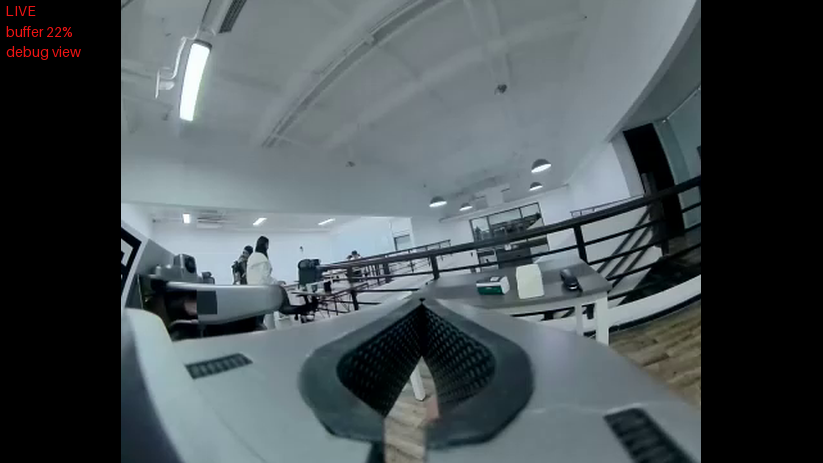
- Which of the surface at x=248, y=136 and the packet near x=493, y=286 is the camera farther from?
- The surface at x=248, y=136 is further away.
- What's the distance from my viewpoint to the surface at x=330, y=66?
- I'd say 1.85 metres.
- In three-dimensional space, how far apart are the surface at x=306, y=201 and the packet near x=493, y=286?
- ~4.21 metres
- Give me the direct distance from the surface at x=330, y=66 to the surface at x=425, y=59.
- Looks like 1.40 metres.
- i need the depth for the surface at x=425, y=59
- I'd estimate 2.24 metres.
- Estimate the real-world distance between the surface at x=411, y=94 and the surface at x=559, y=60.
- That's roughly 2.84 metres.
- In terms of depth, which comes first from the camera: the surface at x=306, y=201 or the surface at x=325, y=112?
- The surface at x=325, y=112.
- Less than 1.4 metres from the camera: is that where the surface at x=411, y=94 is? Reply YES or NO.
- NO.
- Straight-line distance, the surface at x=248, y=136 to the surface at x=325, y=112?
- Approximately 1.58 metres.
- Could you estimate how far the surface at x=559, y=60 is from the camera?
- Somewhere near 2.11 metres.
